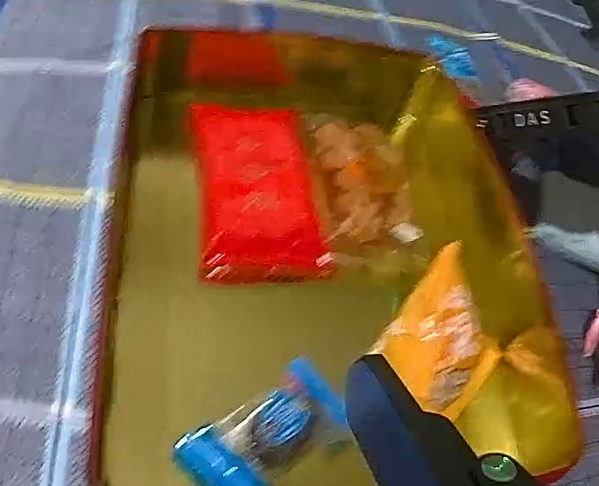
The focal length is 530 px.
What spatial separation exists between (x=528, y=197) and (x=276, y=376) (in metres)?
0.207

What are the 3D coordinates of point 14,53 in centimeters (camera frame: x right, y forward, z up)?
(-18.3, 29.4, 12.7)

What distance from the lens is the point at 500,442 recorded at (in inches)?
8.40

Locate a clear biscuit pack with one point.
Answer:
[365,178]

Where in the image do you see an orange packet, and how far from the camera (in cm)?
(450,331), 19.9 cm

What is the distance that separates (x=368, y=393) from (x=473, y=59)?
373mm

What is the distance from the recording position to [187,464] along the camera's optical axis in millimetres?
172

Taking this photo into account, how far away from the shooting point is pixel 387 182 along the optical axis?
26.0 cm

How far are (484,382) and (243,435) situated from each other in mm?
119

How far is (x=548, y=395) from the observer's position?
19.3 cm

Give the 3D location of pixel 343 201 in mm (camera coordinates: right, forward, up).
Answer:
(22, 251, 20)

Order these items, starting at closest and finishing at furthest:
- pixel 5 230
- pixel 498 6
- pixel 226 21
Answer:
1. pixel 5 230
2. pixel 226 21
3. pixel 498 6

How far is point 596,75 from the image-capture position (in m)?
0.466

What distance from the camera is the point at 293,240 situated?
23.8 centimetres

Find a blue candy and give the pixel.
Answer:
(245, 447)

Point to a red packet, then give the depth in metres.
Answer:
[254, 195], 0.245 metres

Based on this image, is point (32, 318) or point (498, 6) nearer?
point (32, 318)

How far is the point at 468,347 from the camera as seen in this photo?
19.5 centimetres

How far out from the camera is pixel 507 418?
22.0cm

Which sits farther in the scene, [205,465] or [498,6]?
[498,6]
